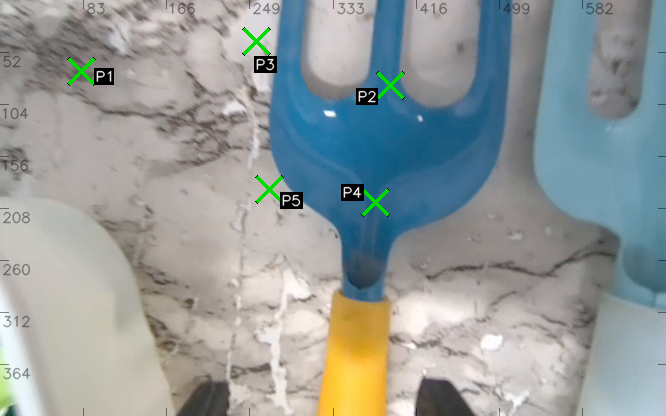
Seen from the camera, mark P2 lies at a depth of 14.0 cm.
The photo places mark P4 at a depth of 14.0 cm.
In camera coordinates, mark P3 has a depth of 14.7 cm.
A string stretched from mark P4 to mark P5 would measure 3.6 cm.
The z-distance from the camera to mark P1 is 15.5 cm.
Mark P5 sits 15.2 cm from the camera.
